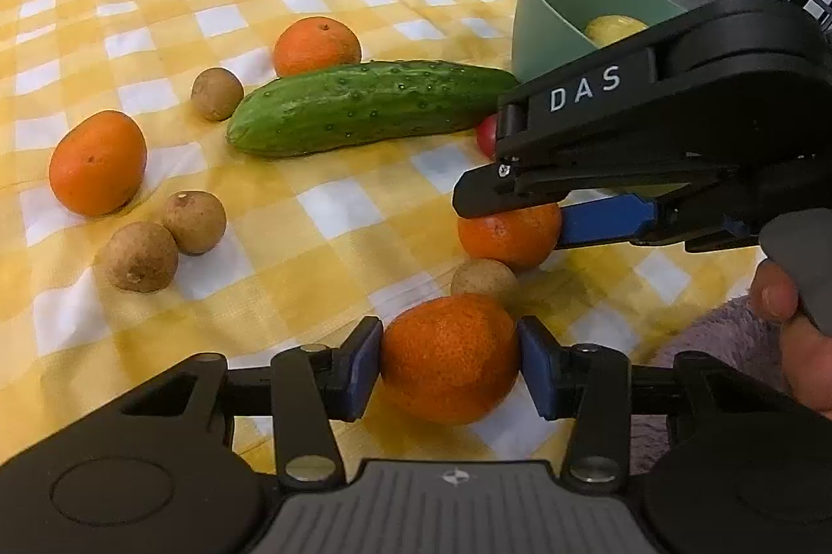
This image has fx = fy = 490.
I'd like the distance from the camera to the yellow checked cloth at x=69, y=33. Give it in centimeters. 22 centimeters
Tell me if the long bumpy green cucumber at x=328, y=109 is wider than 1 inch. yes
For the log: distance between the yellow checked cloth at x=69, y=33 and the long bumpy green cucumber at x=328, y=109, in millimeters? 207 millimeters
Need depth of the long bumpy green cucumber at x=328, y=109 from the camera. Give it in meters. 0.21 meters
